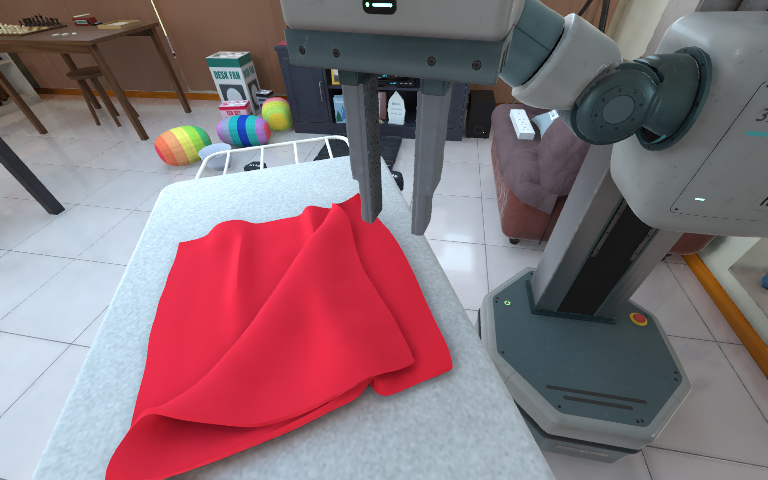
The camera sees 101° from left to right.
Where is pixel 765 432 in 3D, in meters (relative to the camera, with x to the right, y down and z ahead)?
(1.205, 0.608, 0.999)

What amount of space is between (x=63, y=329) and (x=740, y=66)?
2.13 meters

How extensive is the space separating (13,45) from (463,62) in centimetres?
376.2

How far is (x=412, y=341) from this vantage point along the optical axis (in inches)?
11.59

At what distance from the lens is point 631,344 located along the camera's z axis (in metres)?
0.95

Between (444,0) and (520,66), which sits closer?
(444,0)

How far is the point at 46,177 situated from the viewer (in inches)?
90.28

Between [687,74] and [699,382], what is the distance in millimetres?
1240

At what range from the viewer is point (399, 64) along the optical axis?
0.18m

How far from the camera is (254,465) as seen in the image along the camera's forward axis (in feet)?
0.78

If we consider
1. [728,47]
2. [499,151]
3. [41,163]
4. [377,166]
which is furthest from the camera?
[41,163]

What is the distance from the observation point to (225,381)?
0.821ft

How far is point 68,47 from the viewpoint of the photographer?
2.27 m

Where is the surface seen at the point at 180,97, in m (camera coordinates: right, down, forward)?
(-1.944, -1.362, 3.024)

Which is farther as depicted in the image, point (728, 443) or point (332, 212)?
point (728, 443)

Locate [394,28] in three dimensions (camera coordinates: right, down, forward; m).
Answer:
(0.006, -0.111, 0.166)

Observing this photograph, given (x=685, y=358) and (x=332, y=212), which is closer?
(x=332, y=212)

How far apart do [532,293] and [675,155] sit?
68.3 cm

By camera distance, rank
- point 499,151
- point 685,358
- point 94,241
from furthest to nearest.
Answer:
point 94,241 > point 499,151 > point 685,358

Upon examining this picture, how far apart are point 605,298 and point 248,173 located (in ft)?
3.35

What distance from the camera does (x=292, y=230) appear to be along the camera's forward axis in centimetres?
42.4

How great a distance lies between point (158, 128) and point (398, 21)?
3.52 m

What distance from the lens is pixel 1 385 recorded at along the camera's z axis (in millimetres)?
1182
